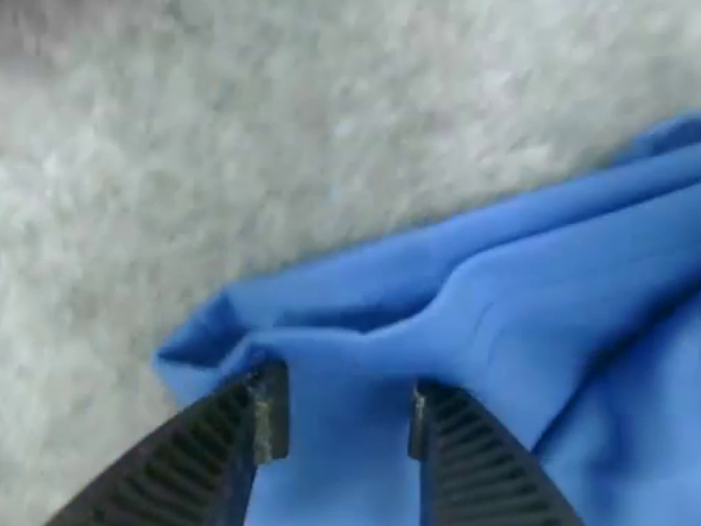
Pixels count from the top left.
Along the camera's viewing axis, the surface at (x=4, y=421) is 147 millimeters out.
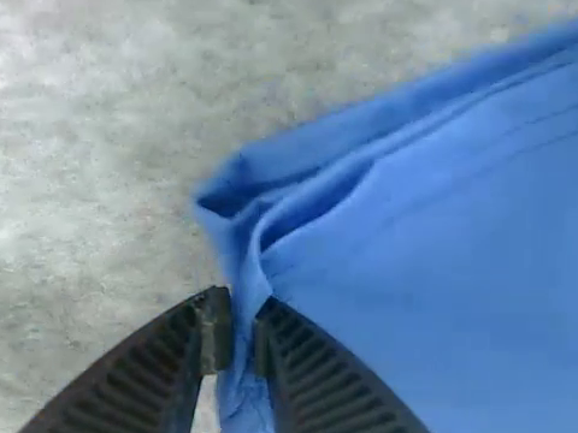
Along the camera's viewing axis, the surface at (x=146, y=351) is 105 millimeters out.
